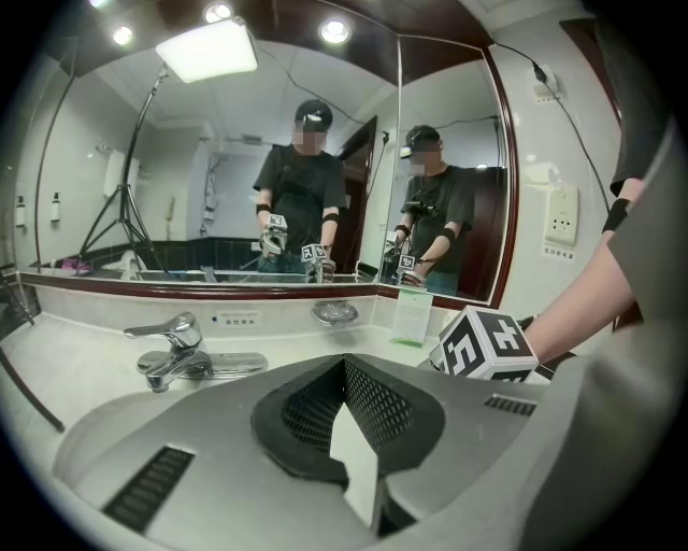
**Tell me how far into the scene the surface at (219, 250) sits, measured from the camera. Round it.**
About 200 centimetres

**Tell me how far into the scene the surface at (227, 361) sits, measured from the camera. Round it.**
About 26 centimetres

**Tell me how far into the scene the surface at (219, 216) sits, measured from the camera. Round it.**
About 185 centimetres

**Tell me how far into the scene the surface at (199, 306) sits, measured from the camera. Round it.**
About 28 centimetres

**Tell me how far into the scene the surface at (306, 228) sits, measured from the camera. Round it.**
About 92 centimetres

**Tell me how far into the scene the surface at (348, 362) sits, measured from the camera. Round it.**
About 10 centimetres

